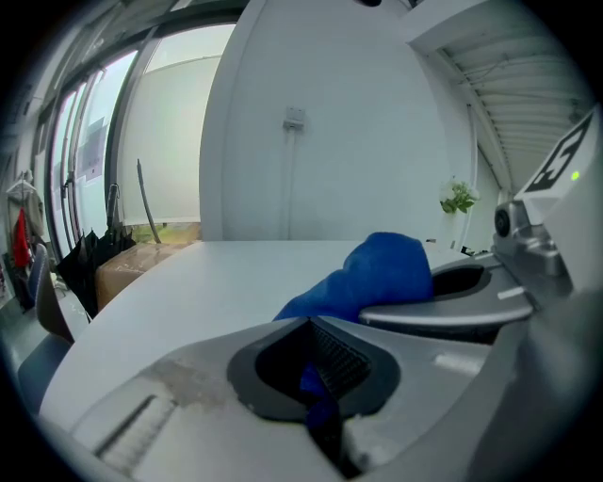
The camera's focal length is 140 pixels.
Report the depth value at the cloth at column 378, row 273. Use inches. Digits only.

3.7

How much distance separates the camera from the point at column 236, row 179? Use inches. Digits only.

20.0

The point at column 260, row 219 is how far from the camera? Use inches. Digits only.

23.1

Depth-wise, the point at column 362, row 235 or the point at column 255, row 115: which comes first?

point at column 255, row 115

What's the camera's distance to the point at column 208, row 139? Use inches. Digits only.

16.3

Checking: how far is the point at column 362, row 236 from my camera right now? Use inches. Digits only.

29.4

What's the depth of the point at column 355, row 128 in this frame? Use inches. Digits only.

21.7

